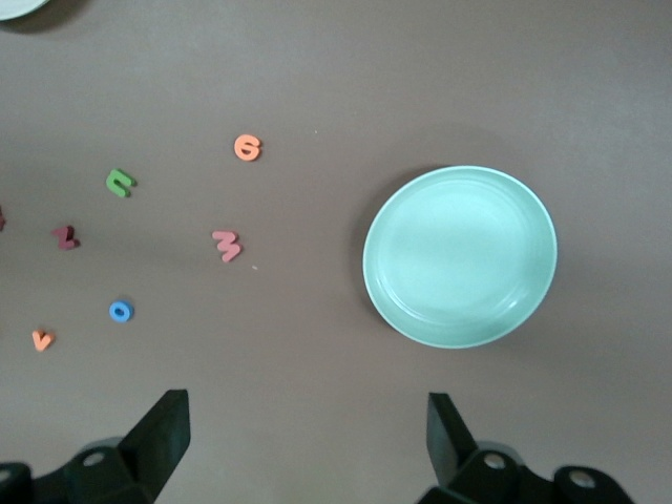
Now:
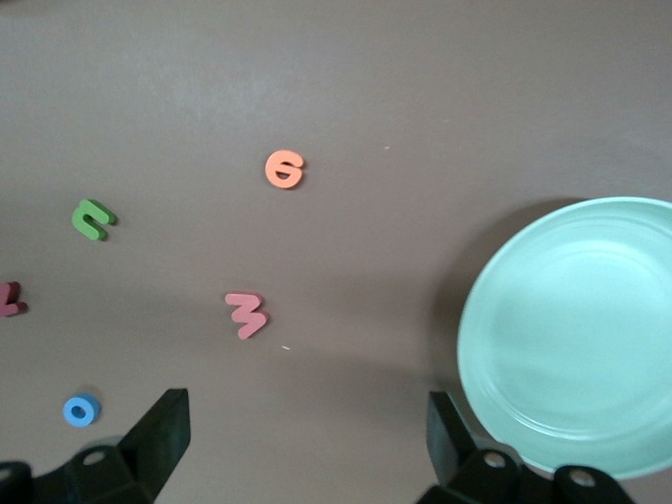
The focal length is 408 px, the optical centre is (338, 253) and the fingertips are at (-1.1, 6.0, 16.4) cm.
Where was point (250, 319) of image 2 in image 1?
[230, 249]
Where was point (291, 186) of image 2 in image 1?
[252, 159]
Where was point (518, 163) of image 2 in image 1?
[404, 141]
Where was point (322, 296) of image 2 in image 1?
[277, 233]
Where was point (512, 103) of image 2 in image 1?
[401, 99]
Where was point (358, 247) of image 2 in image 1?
[299, 199]
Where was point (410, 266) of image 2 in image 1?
[334, 212]
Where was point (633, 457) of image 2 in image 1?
[481, 334]
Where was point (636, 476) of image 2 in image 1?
[480, 344]
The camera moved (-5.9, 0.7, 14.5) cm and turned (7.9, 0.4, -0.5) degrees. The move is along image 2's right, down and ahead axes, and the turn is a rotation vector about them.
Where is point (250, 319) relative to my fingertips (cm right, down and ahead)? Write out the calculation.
In image 1: (230, 249)
Lens distortion: small, but the shift is too small to rely on once the turn is undone
Depth ≈ 29.9 cm
Right of the camera = (x - centre x) × depth / focal length = (250 - 338) × 29.9 / 408 = -6.4 cm
Down from the camera = (y - centre y) × depth / focal length = (319 - 253) × 29.9 / 408 = 4.8 cm
From the fingertips = (right, down, depth) - fingertips = (-6.4, 4.8, 29.9) - (-1.1, 6.0, 16.4) = (-5.3, -1.2, 13.5) cm
Is that point where the fingertips would close? no
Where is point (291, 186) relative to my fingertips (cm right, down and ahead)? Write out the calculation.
In image 1: (252, 159)
Lens distortion: small
With the camera's turn undone = (252, 159) rotated by (-7.9, -0.4, 0.5) degrees = (251, 216)
Parallax in x = 251 - 291 = -40 px
Pixels from centre = 251 - 338 = -87 px
Depth = (focal length × move right - pixels from centre × move ahead) / parallax = (408 × (-5.9) - (-87) × 14.5) / (-40) = (-2407.2 - (-1261.5)) / (-40) = -1145.7 / (-40) = 28.6 cm
Right of the camera = (x - centre x) × depth / focal length = (291 - 338) × 28.6 / 408 = -3.3 cm
Down from the camera = (y - centre y) × depth / focal length = (186 - 253) × 28.6 / 408 = -4.7 cm
From the fingertips = (right, down, depth) - fingertips = (-3.3, -4.7, 28.6) - (-1.1, 6.0, 16.4) = (-2.2, -10.7, 12.2) cm
Is that point where the fingertips would close? no
